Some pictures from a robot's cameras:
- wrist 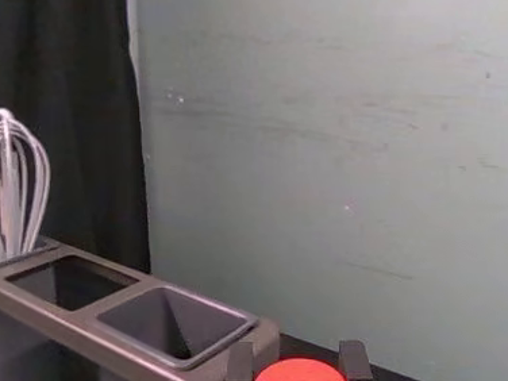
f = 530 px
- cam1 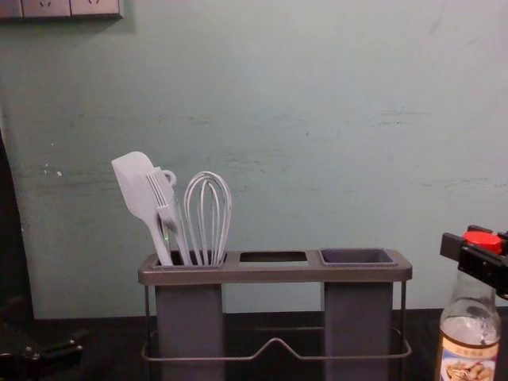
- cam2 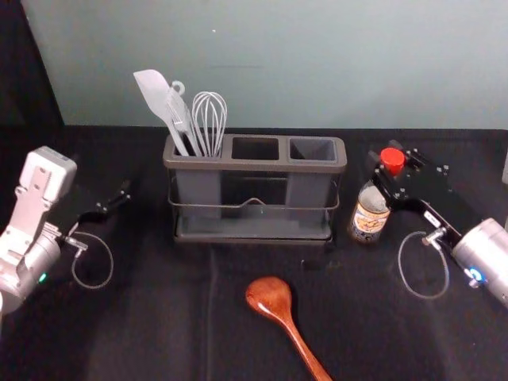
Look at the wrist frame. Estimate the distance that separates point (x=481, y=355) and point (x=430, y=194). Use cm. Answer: 23.7 cm.
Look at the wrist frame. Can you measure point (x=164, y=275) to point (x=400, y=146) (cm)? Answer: 53.8 cm.
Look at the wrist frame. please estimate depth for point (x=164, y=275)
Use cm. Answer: 104.2 cm.
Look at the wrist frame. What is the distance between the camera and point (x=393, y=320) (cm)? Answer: 80.1 cm.
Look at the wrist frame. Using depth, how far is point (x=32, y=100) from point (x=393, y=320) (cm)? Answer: 68.1 cm.
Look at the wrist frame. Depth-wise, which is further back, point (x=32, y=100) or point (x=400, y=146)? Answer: Point (x=32, y=100).
